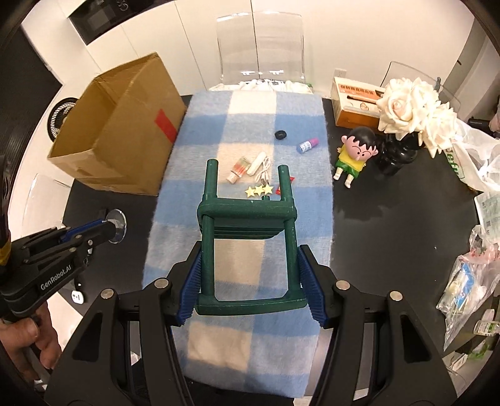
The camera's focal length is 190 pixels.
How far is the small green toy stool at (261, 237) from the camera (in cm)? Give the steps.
Real size ~ 5.8 cm
Opposite edges: (202, 237), (296, 238)
Apparent size = sqrt((296 - 202)**2 + (238 - 237)**2) = 94 px
Depth = focal length * real size / apparent size = 190 * 5.8 / 94 = 11.7 cm
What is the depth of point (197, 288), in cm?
9.4
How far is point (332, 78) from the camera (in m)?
1.010
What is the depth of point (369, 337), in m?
0.250
